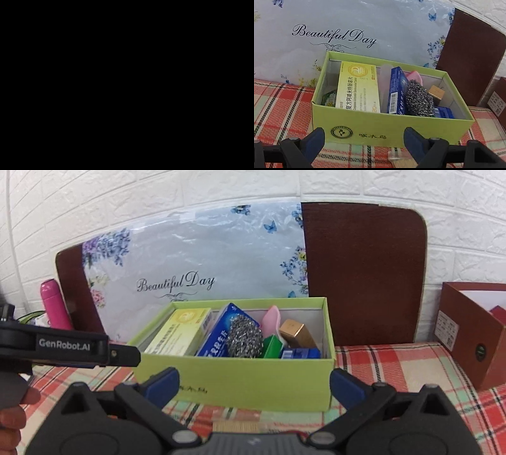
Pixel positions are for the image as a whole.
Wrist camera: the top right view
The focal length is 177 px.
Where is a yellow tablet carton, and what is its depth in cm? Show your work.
Position in the image: (358, 90)
Opposite edges: (337, 84), (378, 89)
Size in pixels = sqrt((378 - 337)^2 + (89 - 84)^2) = 41 px
Actual size: about 6.6 cm
Depth = focal length * actual size / size in pixels = 177 * 6.6 / 41 = 28.5 cm
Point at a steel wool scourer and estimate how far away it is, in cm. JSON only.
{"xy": [419, 99], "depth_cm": 28.1}
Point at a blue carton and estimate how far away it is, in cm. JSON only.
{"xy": [397, 90], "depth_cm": 28.7}
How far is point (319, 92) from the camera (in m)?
0.27
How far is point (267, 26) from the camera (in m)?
0.32
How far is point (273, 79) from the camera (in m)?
0.40
